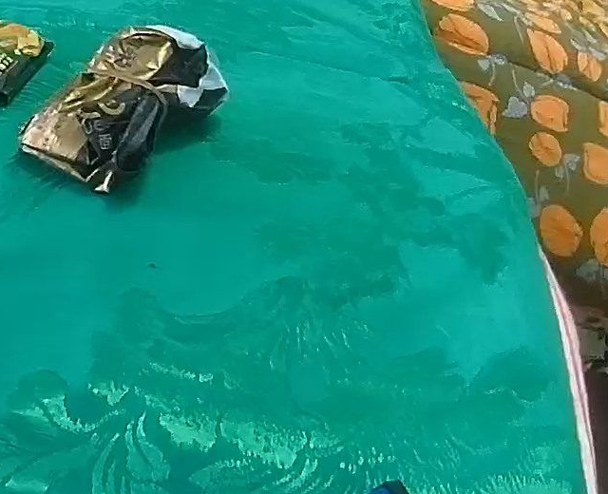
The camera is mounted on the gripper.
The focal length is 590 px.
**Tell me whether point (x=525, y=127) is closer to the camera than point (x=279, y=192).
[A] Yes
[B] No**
B

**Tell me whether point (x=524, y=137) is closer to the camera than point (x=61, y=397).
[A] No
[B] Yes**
A

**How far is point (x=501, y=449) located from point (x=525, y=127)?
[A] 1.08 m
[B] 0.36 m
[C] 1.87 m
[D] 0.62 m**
B

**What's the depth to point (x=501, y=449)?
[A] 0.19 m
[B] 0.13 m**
B

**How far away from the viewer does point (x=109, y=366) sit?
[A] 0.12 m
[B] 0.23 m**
A

